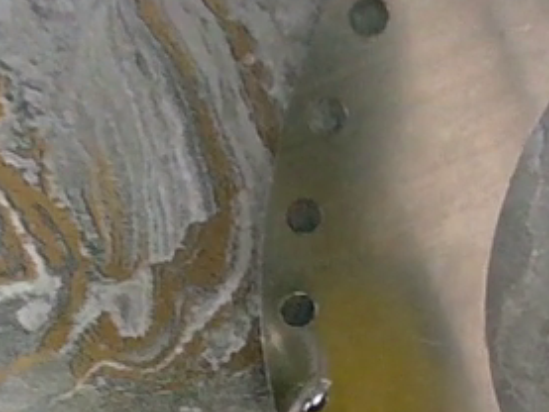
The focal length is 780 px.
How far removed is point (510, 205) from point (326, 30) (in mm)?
30

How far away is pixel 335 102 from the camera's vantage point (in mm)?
91

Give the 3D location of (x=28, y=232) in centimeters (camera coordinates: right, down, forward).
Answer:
(-3.0, 0.3, 9.3)

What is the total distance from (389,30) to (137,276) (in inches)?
1.60

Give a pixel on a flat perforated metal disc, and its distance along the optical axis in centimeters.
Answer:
[403, 133], 9.2 centimeters

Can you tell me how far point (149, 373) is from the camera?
96 mm

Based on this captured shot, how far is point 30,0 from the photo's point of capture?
0.09 meters

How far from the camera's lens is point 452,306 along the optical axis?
9.5 centimetres

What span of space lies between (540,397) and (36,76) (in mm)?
73

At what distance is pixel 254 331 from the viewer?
9.5 centimetres

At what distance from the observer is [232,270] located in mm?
94

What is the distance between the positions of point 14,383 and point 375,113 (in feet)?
0.18

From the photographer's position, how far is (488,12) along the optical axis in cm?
9.0

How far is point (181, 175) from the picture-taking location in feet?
0.30

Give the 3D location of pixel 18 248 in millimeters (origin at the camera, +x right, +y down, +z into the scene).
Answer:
(-31, 5, 93)
